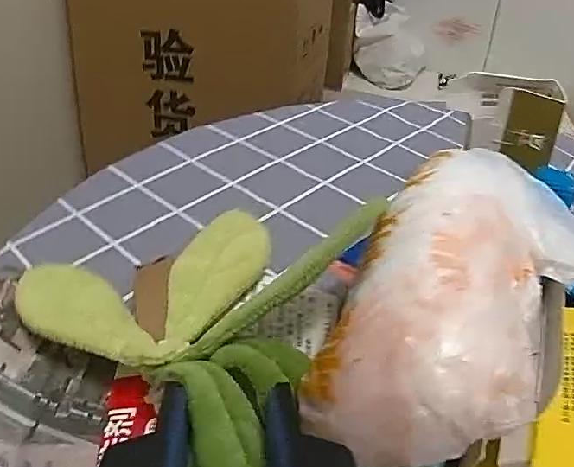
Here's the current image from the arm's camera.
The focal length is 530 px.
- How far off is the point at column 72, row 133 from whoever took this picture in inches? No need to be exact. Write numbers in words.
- forty-two inches
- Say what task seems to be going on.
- Picking up a green plush item
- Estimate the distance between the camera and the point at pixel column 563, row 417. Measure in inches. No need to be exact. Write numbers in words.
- five inches
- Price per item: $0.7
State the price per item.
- The price per item is $0.7.
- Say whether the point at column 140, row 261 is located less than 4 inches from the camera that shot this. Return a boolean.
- false
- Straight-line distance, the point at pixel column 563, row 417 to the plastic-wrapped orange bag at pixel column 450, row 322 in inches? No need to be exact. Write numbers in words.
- two inches
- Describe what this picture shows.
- A green plush item with leaf-like parts is at the gripper in front of a cluttered round table with a grey-and-white grid pattern, beside a white and orange plastic-wrapped item, with a cardboard box behind.
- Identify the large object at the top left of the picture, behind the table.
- It is a brown cardboard box with black Chinese characters on it.
